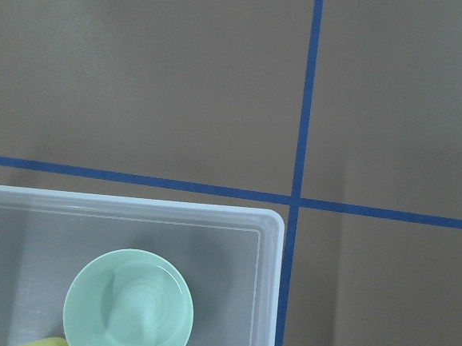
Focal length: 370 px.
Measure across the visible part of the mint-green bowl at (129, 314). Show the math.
Real size ≈ 11.8 cm
Edge pixels: (63, 316), (193, 316)
Size in the image = 193 - 63 = 130 px
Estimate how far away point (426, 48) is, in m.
0.422
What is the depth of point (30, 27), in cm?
41.6
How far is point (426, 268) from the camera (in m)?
0.394
